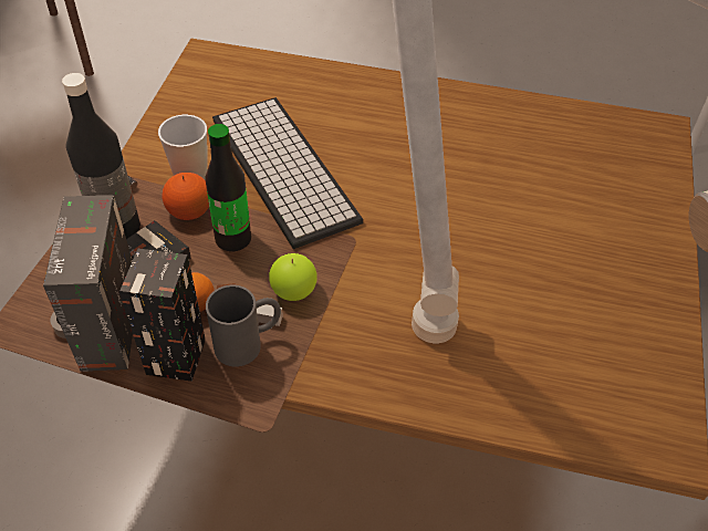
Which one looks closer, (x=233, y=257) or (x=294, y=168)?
(x=233, y=257)

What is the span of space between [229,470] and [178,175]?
2.350 ft

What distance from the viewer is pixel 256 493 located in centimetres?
171.4

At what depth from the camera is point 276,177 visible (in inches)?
55.78

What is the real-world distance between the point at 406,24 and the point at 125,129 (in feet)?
5.851

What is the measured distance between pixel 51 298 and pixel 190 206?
33.5 centimetres

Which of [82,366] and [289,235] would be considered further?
[289,235]

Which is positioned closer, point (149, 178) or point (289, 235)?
point (289, 235)

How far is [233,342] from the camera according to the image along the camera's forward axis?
3.739ft

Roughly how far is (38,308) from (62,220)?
21.8 cm

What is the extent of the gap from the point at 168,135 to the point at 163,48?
1.449 m

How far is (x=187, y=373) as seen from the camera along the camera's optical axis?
3.784 feet

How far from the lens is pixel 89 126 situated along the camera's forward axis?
1170 millimetres

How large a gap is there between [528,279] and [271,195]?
0.451 meters

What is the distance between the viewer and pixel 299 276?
48.02 inches

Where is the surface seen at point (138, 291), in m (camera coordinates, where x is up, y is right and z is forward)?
(-0.033, -0.271, 1.025)

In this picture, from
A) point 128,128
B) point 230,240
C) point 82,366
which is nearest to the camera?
point 82,366

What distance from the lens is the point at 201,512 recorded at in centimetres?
168.5

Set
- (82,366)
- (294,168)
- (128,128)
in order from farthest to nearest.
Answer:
1. (128,128)
2. (294,168)
3. (82,366)

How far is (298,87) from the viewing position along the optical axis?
1.606m

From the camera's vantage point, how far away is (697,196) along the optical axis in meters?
0.988

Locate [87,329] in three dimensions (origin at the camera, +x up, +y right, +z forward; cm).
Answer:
(-8.6, -35.9, 109.8)

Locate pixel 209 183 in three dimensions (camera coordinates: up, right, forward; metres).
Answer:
(0.124, -0.217, 1.225)
